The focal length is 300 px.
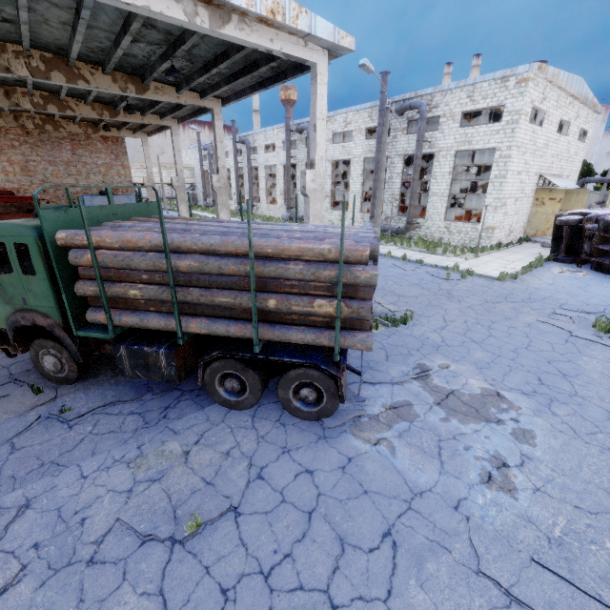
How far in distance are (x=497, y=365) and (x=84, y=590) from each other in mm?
9140

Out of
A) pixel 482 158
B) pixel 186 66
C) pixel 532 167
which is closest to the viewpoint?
pixel 186 66

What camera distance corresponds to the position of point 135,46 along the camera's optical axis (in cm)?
925

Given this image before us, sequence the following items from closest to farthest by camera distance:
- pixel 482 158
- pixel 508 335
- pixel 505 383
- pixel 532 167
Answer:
pixel 505 383 → pixel 508 335 → pixel 532 167 → pixel 482 158

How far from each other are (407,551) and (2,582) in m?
4.94

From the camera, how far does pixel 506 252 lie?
22172 mm

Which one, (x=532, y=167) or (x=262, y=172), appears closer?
(x=532, y=167)

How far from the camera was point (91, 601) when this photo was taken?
3492mm

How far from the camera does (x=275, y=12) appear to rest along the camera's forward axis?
23.1 feet

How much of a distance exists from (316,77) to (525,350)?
9.88m

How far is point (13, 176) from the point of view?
19828 millimetres

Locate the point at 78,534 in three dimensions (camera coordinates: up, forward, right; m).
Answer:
(-3.13, 4.16, -3.09)

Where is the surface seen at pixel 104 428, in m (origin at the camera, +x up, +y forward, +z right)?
(-2.41, 5.96, -3.92)

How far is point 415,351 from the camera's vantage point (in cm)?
882

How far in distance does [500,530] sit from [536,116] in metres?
40.1

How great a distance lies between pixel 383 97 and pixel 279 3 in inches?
871

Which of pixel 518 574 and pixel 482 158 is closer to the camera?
pixel 518 574

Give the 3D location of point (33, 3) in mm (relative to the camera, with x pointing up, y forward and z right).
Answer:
(7318, 7398, -6578)

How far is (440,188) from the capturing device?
964 inches

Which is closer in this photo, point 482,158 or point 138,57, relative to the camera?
point 138,57

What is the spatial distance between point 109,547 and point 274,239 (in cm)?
478

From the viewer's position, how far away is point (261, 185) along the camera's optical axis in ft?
145

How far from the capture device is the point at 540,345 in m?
9.20
